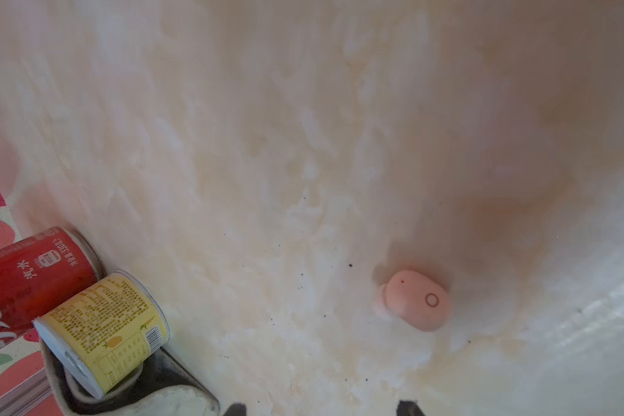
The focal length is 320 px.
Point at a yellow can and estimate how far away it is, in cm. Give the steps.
Pixel: (105, 330)
Endpoints: (77, 294), (137, 366)
Apparent size = sqrt((137 - 77)^2 + (366 - 294)^2) = 94 px
True size ≈ 6.9 cm
Depth = focal length * true size / apparent size = 320 * 6.9 / 94 = 23.5 cm
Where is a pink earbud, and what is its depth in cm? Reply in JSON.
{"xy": [411, 298], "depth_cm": 11.0}
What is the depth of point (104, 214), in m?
0.24
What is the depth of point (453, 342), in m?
0.12
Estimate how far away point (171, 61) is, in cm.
13.3
